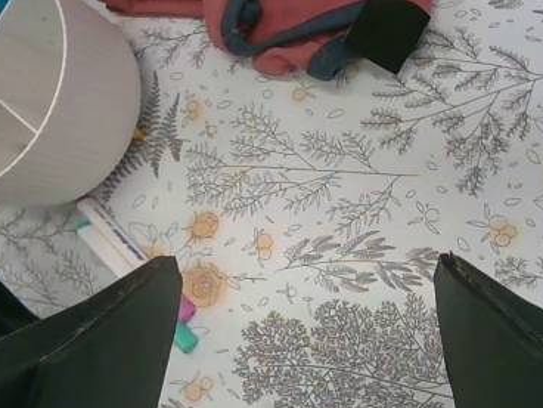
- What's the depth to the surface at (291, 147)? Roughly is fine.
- The surface at (291, 147) sits about 15 inches away.
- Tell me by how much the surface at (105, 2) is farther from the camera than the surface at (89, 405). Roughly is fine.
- Something like 13 inches.
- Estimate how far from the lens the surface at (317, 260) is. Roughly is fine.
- The surface at (317, 260) sits about 14 inches away.
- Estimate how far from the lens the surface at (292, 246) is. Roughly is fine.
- Somewhere near 14 inches.
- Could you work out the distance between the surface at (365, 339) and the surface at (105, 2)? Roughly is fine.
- It's about 12 inches.
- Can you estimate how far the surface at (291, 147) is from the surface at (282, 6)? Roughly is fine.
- I get 4 inches.
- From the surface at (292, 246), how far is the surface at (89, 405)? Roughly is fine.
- Around 11 inches.
